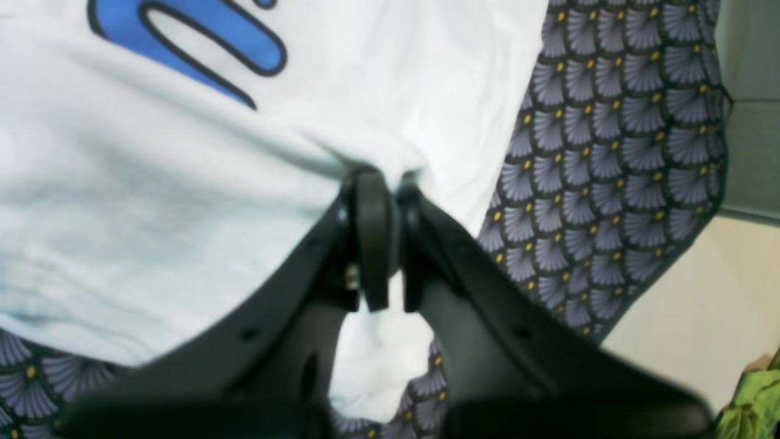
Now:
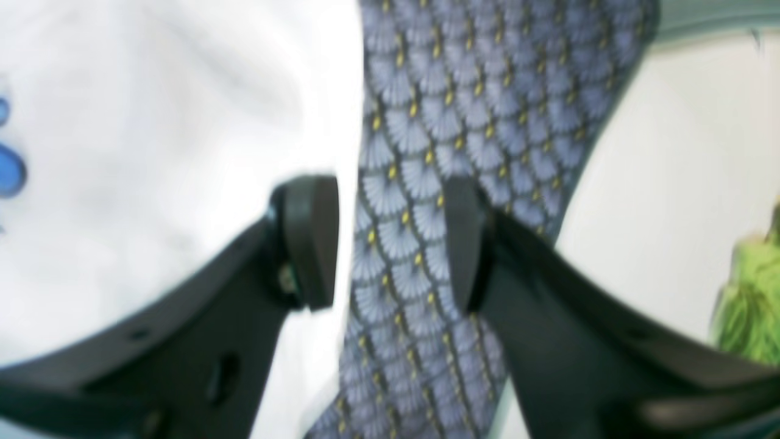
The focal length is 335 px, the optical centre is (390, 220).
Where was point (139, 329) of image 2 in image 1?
on the gripper
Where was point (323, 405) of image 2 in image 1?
out of view
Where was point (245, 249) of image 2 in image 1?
on the gripper
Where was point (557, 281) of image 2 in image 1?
on the gripper
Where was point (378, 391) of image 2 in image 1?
out of view
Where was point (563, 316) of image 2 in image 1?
on the gripper
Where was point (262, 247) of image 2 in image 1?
on the gripper
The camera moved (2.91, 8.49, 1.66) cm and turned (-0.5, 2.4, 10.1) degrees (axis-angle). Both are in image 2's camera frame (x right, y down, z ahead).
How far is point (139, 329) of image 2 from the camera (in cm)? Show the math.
Match in image 1: it moves with the camera, so can't triangulate
Depth ~ 5.7 cm
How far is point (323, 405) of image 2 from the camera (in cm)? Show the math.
Match in image 1: out of view, so can't triangulate
Depth ~ 19.2 cm
